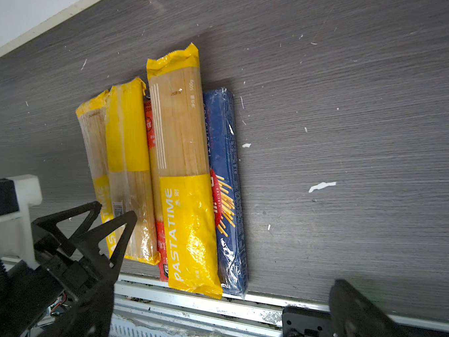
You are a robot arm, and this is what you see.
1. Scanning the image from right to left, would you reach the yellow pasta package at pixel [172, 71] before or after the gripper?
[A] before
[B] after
[B]
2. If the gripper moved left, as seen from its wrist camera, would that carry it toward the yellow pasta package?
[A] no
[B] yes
[B]
